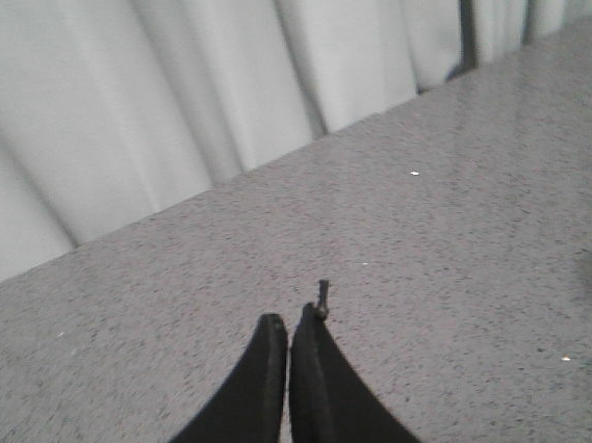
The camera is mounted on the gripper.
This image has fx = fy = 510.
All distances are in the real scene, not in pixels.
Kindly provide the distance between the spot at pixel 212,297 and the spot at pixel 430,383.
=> Just about 19.0 centimeters.
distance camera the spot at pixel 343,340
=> 39.1 centimeters from the camera.
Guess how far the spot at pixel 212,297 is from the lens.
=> 44.3 centimeters, roughly.
